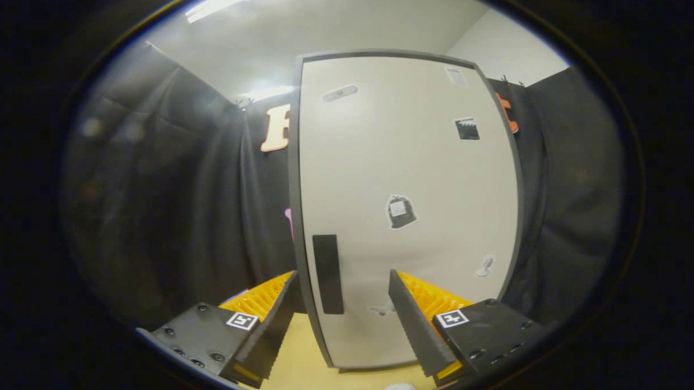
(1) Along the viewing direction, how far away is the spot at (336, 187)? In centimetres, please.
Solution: 22.3
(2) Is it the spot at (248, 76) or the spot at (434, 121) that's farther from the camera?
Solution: spot at (248, 76)
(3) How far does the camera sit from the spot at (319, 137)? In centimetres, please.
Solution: 22.9
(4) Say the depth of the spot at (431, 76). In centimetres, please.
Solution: 22.8
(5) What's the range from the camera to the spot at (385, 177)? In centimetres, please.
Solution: 22.2
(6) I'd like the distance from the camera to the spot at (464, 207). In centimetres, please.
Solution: 21.5
